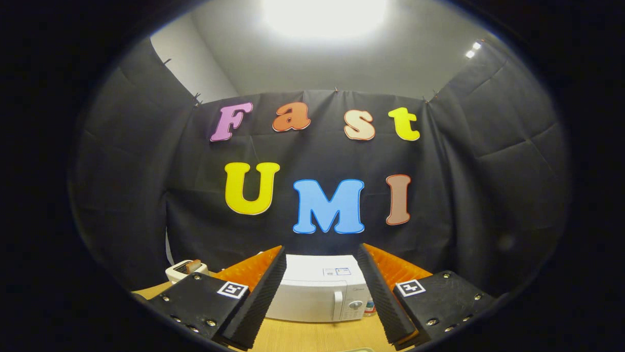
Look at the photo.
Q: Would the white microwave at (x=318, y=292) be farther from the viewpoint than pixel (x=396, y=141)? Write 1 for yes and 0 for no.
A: 0
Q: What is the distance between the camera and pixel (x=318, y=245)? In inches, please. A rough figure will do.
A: I'd estimate 28 inches.
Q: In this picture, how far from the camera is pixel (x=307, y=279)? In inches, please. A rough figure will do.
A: 15 inches, roughly.
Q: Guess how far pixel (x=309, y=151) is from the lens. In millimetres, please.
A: Somewhere near 835 millimetres.
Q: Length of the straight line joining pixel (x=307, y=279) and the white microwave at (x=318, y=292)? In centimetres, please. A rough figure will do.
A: They're about 7 centimetres apart.
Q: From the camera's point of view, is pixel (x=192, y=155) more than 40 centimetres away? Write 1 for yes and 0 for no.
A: 1
